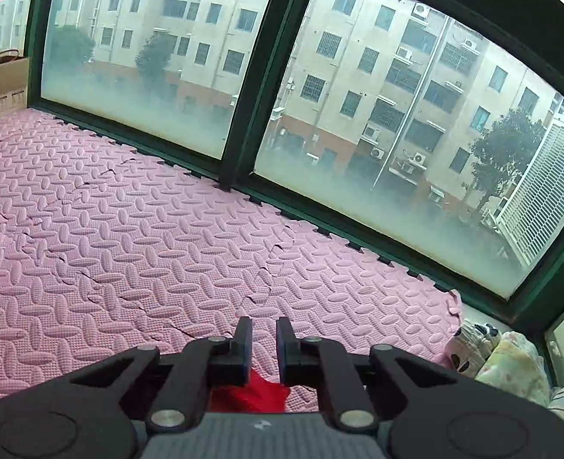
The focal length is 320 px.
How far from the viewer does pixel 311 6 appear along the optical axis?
0.398 m

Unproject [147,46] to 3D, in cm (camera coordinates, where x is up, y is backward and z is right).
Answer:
(35.1, -49.7, -24.6)

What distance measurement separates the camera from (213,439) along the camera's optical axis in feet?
0.157

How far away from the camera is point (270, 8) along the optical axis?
390mm

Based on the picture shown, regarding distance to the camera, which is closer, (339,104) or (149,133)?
(339,104)

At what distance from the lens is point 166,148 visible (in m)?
0.561

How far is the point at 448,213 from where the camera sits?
0.496 m

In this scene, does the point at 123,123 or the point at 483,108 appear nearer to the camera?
the point at 483,108

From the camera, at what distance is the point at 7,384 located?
0.532ft

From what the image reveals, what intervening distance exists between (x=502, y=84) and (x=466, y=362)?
400mm

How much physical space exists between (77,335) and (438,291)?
506 mm

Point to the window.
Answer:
(392,129)

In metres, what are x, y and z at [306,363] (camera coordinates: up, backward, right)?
(-0.041, -0.094, 0.008)

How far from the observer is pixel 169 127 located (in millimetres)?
567

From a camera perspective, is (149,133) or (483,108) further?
(149,133)

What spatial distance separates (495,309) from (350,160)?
391 mm

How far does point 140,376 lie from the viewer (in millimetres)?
68

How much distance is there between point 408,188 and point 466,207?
0.111m
